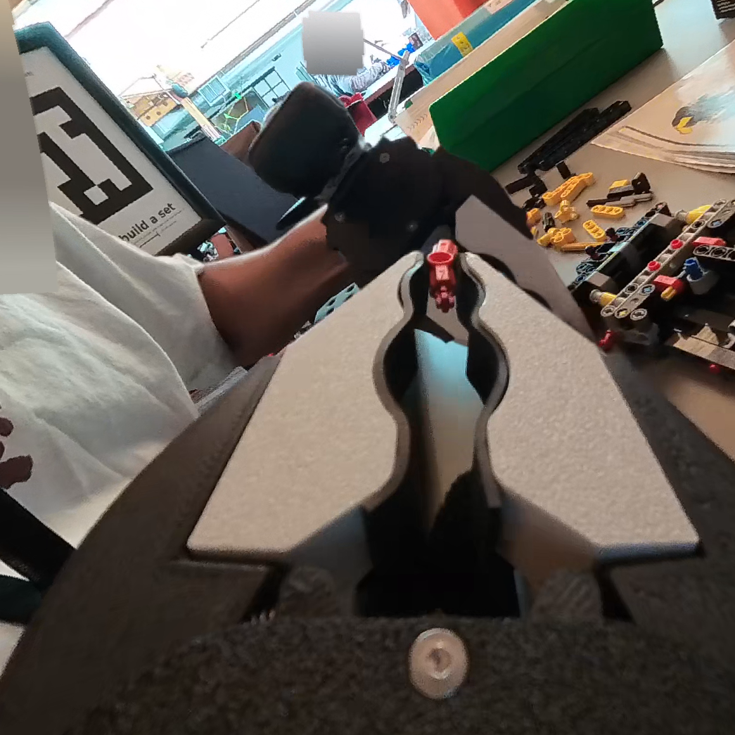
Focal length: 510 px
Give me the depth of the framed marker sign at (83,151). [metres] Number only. 0.668
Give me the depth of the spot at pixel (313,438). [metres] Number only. 0.082
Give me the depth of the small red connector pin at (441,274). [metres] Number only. 0.133
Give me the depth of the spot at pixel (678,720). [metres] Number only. 0.046
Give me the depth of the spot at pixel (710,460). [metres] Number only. 0.070
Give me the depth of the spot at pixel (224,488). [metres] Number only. 0.077
